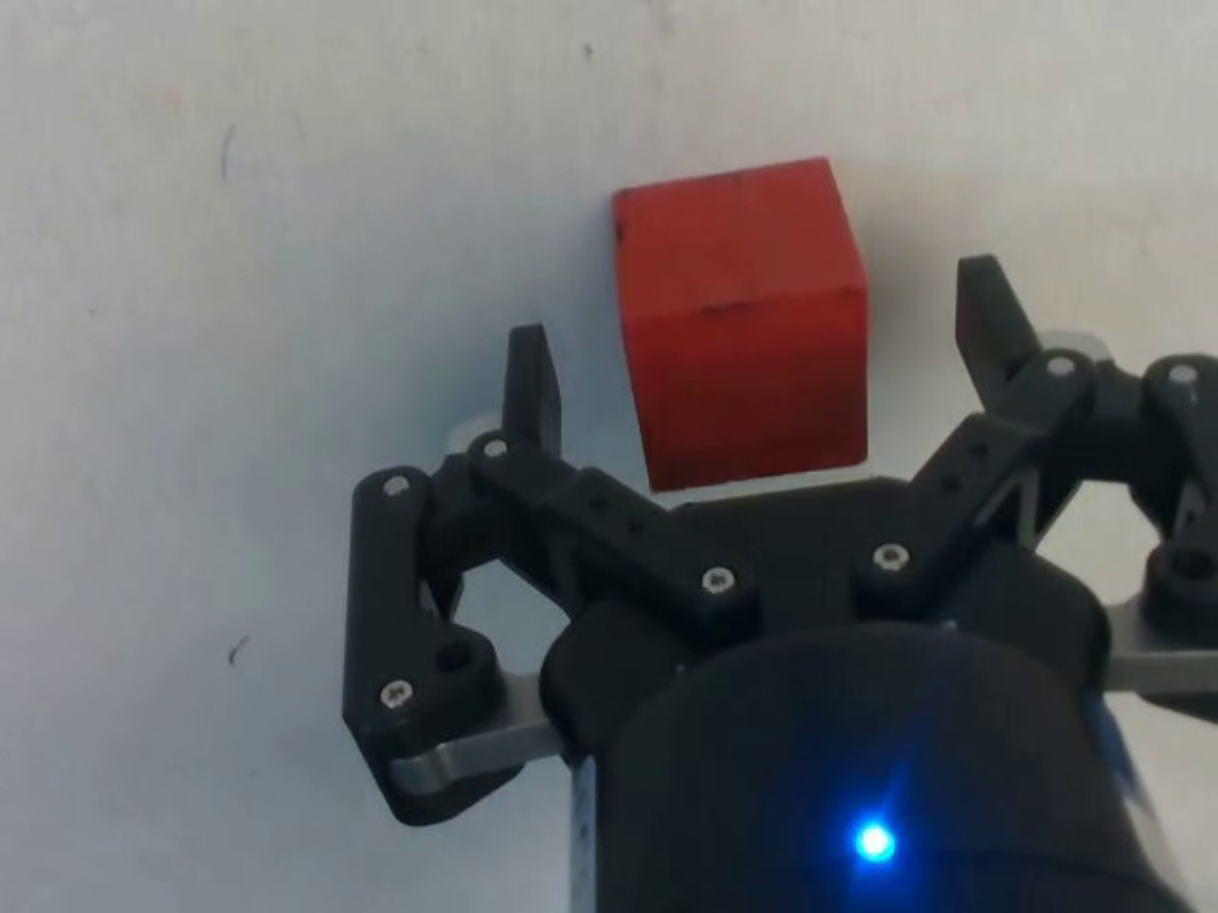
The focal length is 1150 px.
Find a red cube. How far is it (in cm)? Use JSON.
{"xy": [743, 280], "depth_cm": 23.0}
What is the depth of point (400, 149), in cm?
25.4
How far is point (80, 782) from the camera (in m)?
0.413
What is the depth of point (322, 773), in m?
0.415
